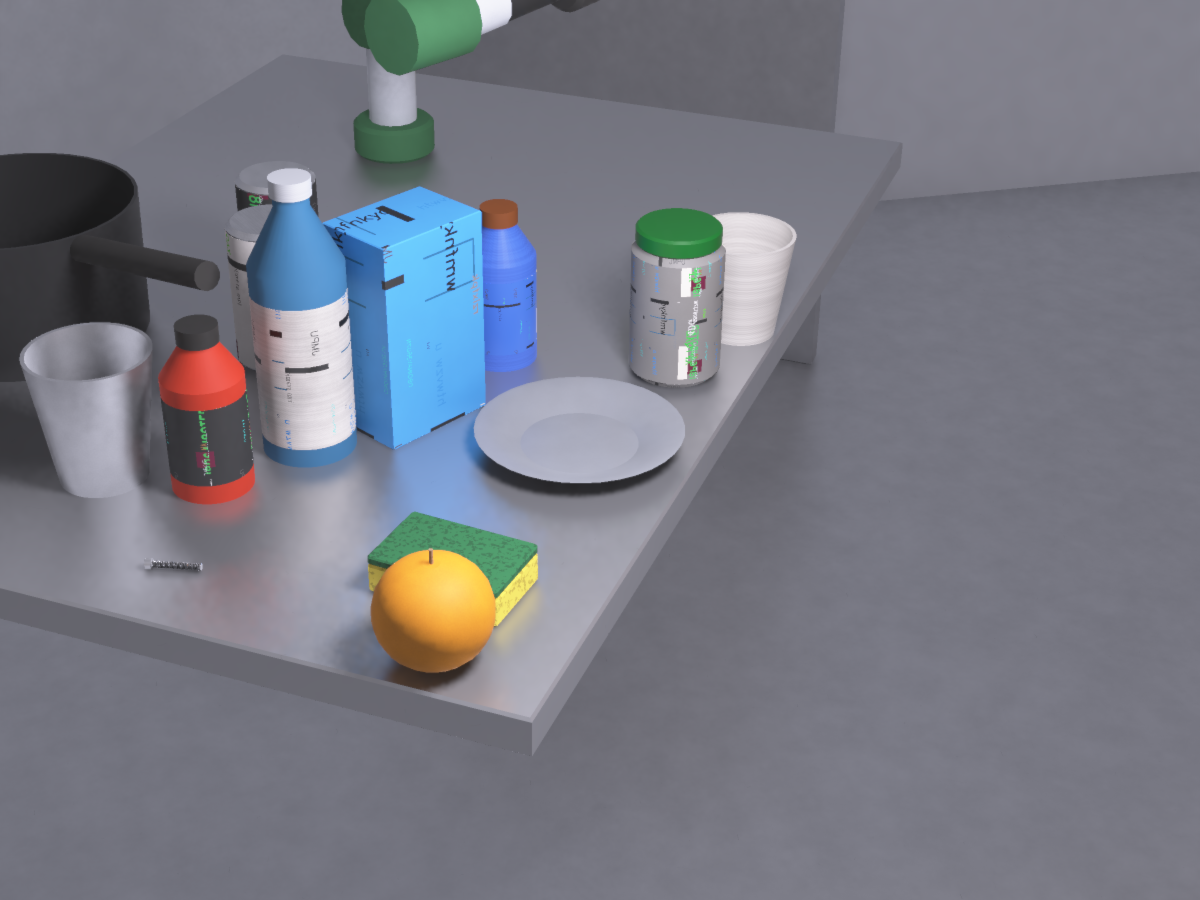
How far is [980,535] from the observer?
2925 mm

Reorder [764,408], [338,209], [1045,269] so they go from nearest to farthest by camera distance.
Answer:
[338,209]
[764,408]
[1045,269]

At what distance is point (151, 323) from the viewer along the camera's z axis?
5.053 ft

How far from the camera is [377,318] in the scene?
1.317 m

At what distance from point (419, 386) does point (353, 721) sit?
1.239m

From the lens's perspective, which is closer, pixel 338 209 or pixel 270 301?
pixel 270 301

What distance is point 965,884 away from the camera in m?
2.254

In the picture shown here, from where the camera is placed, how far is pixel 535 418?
139.9 centimetres

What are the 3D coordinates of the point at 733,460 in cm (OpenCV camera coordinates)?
(22.7, 1.8, 311.6)

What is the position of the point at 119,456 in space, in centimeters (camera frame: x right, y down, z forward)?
(-33.9, 0.5, 129.0)

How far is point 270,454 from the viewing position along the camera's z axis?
4.435 feet

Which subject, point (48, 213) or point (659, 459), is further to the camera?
point (48, 213)

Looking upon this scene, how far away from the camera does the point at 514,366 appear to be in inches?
58.04

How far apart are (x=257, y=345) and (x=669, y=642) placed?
1451 millimetres

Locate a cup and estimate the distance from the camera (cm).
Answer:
[93, 411], 125.8 cm

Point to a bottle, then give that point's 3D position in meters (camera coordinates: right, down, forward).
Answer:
(507,289), at (-0.073, -0.126, 1.437)

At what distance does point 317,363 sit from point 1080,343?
2473 mm

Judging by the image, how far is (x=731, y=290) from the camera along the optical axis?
58.44 inches

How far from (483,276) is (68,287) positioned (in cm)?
32.4
